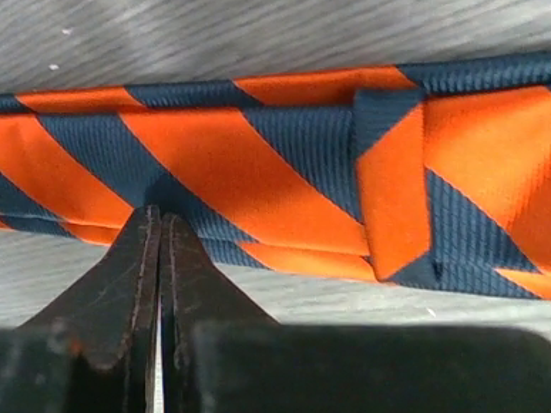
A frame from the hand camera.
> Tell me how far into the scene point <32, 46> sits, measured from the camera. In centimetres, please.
14.4
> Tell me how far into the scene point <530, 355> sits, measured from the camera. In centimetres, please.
3.7
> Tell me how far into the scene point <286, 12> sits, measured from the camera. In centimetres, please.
12.1
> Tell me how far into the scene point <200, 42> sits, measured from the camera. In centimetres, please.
13.1
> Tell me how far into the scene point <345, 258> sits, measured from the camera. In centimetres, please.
14.7
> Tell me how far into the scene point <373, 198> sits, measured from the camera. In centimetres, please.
12.7
